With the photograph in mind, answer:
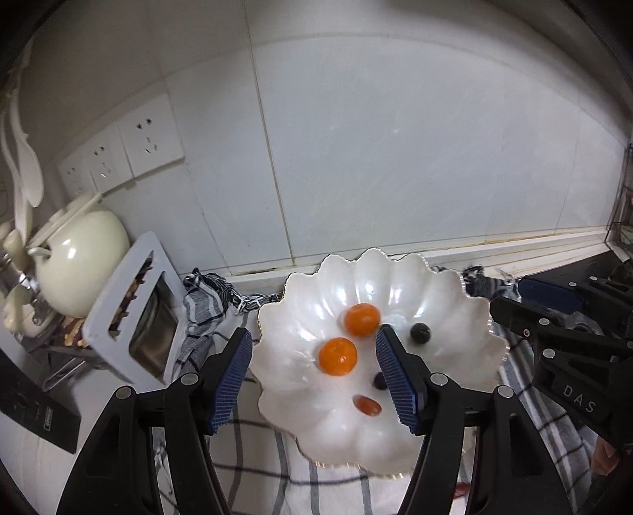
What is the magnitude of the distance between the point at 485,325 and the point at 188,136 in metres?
0.420

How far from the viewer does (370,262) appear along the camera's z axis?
13.36 inches

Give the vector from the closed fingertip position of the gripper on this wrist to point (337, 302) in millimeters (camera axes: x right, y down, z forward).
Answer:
(33, 12, 200)

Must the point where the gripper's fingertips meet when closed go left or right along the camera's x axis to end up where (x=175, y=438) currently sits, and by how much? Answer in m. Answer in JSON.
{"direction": "left", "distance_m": 0.039}

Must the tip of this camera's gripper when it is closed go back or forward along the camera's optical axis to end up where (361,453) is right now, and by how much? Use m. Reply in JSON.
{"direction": "forward", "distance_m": 0.041}

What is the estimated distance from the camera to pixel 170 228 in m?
0.313

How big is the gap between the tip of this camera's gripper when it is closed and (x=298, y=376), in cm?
15.9

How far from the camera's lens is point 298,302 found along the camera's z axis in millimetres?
309

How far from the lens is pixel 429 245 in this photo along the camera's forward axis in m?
0.362

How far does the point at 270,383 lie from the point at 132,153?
33.1 cm

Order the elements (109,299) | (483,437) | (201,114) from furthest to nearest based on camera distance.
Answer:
1. (201,114)
2. (109,299)
3. (483,437)

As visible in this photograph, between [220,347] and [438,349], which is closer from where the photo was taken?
[438,349]

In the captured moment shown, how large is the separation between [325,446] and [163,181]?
14.11 inches

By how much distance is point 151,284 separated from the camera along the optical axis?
26.8 centimetres

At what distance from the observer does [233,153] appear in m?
0.255

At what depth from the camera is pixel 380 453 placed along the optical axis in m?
0.173

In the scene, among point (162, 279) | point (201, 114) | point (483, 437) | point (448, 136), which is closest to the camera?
point (483, 437)

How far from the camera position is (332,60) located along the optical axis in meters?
0.190

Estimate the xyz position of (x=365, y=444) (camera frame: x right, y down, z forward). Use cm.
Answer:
(5.1, 17.2, 19.0)

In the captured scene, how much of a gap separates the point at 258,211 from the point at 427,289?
0.833ft

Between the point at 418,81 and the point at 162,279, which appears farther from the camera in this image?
the point at 162,279

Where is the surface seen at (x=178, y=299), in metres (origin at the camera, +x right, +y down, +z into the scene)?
(-0.213, 0.047, 0.339)

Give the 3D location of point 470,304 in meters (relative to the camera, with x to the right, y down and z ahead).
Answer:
(0.198, 0.045, 0.261)

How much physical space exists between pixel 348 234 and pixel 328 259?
0.158 ft

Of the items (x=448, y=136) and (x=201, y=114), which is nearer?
(x=201, y=114)

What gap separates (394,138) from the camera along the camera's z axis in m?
0.253

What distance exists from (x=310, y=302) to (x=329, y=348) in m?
0.074
